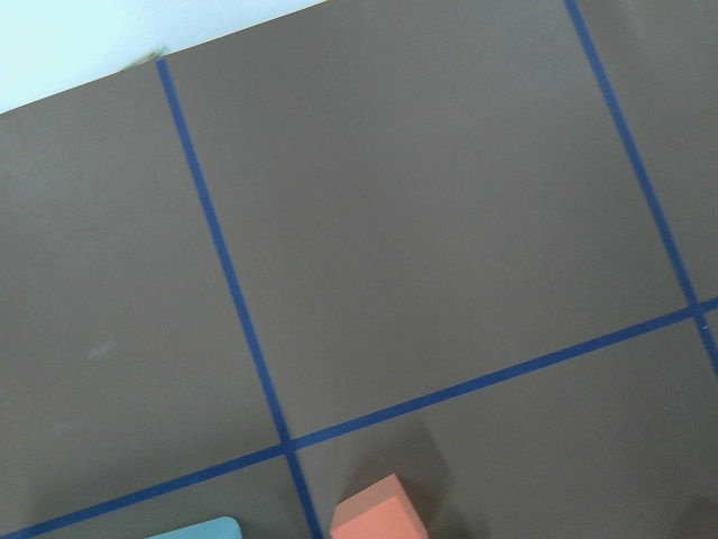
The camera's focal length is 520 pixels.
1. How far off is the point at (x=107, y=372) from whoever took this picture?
499 mm.
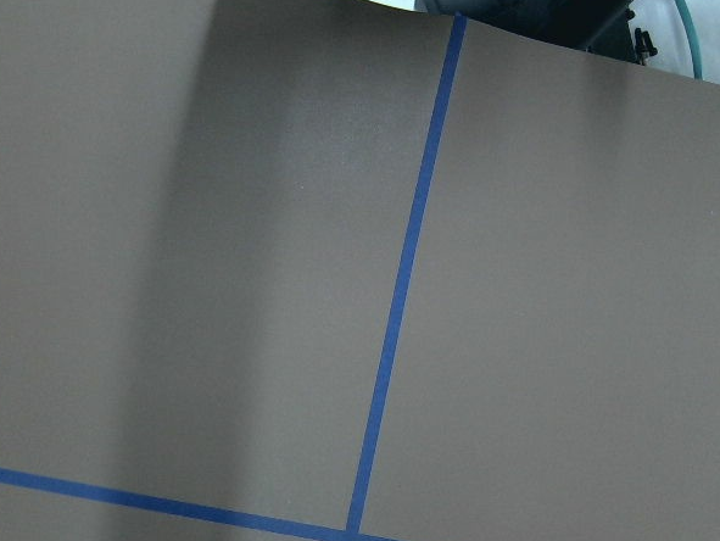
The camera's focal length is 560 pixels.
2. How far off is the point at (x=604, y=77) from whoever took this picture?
450 mm.
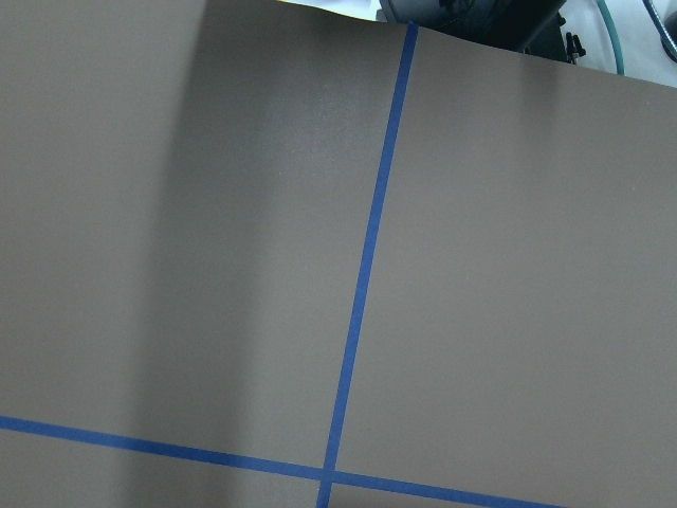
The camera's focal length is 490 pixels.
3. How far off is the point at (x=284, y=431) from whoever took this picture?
416 mm.
